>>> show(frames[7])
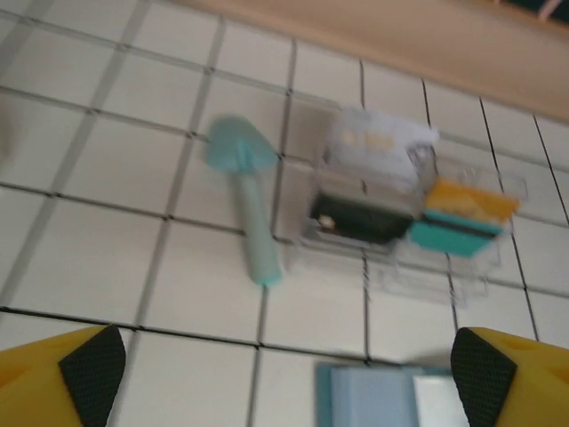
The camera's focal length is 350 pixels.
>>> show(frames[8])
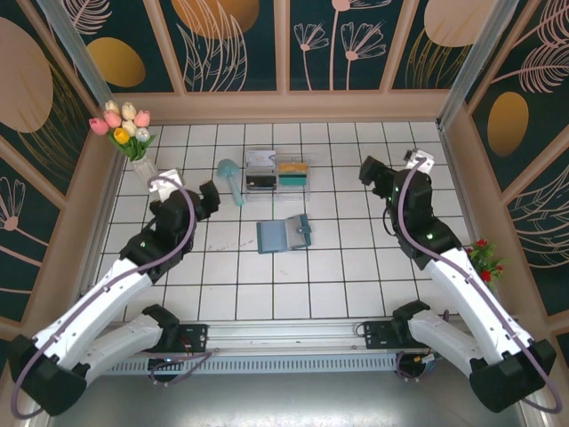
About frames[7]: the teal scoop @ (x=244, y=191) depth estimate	333 millimeters.
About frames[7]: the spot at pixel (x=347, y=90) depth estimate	467 millimeters.
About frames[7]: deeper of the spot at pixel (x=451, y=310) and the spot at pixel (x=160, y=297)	The spot at pixel (x=451, y=310).
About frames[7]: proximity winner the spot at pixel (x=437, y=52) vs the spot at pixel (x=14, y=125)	The spot at pixel (x=14, y=125).
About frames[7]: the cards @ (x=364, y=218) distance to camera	304 millimeters.
